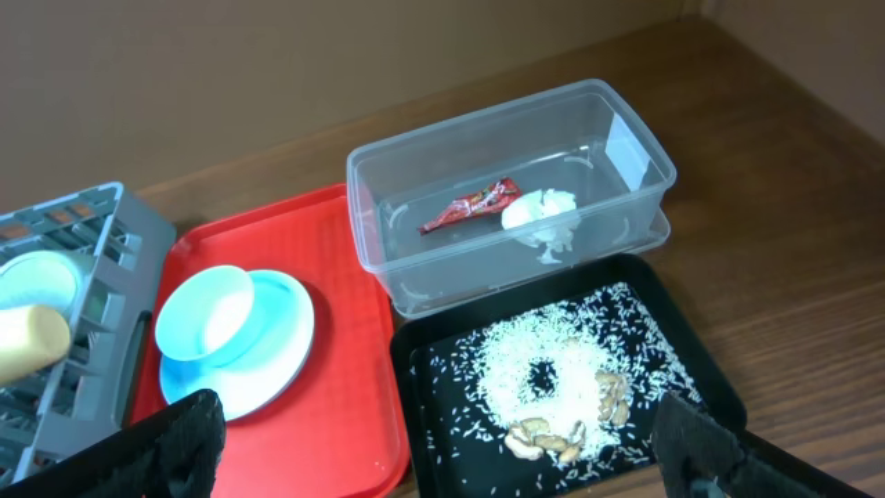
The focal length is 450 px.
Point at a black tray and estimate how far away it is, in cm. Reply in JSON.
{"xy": [487, 465], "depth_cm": 39.6}
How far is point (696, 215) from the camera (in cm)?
50.3
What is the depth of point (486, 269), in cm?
46.6
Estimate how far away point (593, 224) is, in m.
0.45
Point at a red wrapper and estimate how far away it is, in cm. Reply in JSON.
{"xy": [484, 202], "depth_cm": 55.2}
